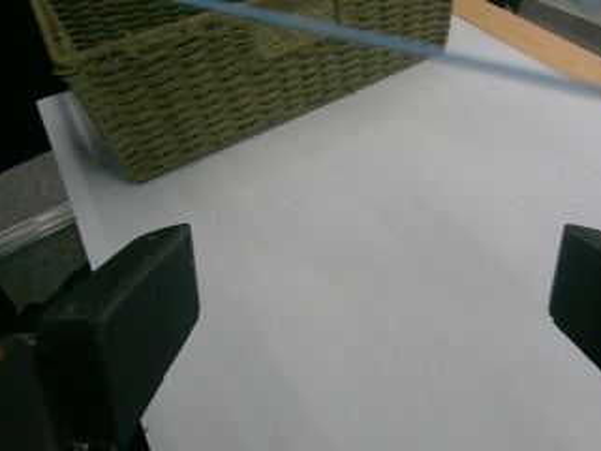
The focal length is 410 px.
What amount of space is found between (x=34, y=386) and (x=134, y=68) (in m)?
0.312

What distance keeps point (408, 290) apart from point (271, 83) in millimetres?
225

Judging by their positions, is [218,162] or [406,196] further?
[218,162]

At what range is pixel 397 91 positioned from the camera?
16.88 inches

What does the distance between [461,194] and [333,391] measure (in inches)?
7.62

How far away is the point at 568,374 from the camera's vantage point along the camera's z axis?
0.244 m

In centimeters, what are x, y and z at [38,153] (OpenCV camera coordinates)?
(-73.3, -20.4, 120.9)

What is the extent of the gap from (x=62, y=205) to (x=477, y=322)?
1279mm

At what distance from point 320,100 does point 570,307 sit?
0.365 m

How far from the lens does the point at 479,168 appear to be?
0.353m

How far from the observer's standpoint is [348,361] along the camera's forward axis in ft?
0.881

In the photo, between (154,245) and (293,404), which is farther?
(293,404)

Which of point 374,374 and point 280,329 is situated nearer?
point 374,374

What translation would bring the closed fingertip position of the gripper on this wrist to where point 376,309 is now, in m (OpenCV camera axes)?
(0.036, 0.053, 0.177)

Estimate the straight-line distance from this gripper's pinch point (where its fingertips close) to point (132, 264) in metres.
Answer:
0.060

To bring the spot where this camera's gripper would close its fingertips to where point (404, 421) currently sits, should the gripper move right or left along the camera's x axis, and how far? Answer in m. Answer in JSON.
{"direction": "right", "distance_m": 0.045}

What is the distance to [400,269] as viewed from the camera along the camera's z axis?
30.3 centimetres

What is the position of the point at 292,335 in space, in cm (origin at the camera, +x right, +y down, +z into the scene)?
(-0.5, 7.6, 28.4)

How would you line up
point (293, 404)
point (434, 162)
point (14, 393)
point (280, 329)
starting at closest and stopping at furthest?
point (14, 393) → point (293, 404) → point (280, 329) → point (434, 162)

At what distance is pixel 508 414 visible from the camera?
23.6 centimetres

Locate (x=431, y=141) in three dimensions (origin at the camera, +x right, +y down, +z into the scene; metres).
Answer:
(0.125, -0.080, 0.380)

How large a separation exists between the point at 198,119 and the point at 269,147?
0.227ft

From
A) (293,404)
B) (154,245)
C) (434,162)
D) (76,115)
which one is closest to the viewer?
(154,245)

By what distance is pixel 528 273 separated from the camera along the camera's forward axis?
288mm

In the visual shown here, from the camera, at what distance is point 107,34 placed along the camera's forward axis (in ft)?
1.561

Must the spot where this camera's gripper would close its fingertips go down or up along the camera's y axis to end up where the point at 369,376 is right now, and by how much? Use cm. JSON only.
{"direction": "down", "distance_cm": 9.1}

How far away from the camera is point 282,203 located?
13.93 inches
